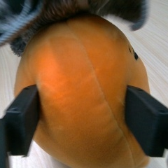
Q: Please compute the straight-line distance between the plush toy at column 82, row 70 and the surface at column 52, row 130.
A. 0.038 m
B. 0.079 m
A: A. 0.038 m
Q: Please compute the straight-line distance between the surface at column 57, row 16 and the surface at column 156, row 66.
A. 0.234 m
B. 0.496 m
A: A. 0.234 m
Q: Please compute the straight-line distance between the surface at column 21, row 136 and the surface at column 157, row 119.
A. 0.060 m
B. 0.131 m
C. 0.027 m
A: A. 0.060 m
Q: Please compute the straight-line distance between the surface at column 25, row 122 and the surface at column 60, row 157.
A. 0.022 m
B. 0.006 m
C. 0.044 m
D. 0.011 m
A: C. 0.044 m
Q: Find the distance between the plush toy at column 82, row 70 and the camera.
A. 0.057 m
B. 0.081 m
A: B. 0.081 m
